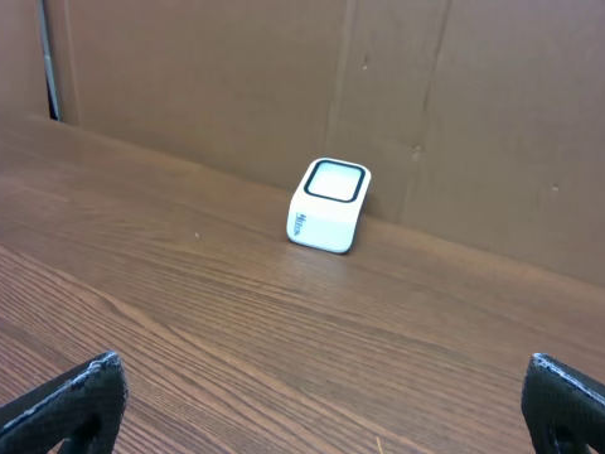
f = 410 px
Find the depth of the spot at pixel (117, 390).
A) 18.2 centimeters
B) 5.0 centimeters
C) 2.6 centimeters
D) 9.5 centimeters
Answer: D)
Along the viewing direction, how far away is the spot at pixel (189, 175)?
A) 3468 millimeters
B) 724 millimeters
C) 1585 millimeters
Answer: B)
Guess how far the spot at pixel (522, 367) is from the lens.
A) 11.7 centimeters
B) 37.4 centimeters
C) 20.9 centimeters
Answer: B)
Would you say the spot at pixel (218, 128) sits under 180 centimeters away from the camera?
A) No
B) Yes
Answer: B)
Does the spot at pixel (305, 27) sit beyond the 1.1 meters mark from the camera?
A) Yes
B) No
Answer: B)
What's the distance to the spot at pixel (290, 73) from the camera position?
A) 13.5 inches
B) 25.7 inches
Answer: B)
